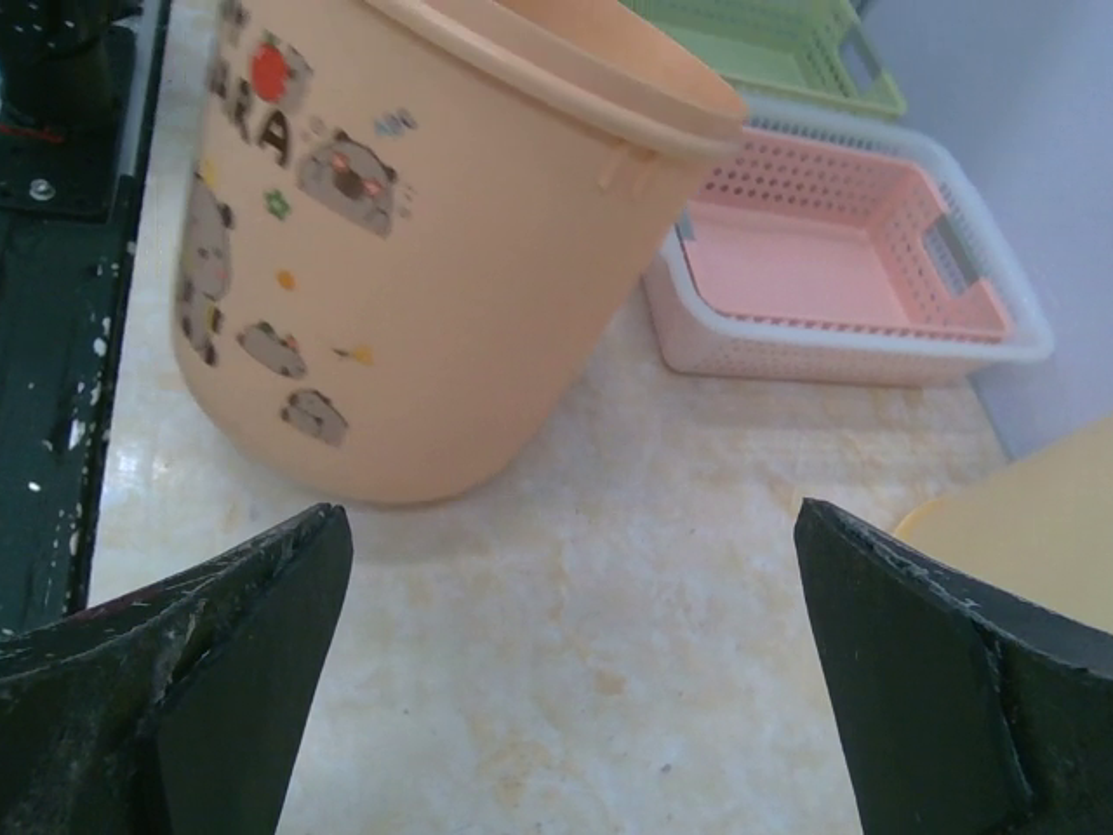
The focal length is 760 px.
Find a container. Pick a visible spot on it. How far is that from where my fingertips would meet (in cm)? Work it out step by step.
Where the fingertips would meet: at (570, 526), depth ≈ 14.9 cm
Container: at (409, 261), depth ≈ 29.9 cm
Forward = object depth - fingertip depth = 29.9 - 14.9 = 15.0 cm
Right of the fingertips ≈ -6.8 cm
Down from the fingertips ≈ -8.4 cm
Straight-line distance = √(forward² + right² + down²) = √(15.0² + (-6.8)² + (-8.4)²) = 18.5 cm
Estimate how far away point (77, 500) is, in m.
0.401
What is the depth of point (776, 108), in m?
0.650
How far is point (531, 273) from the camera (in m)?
0.309
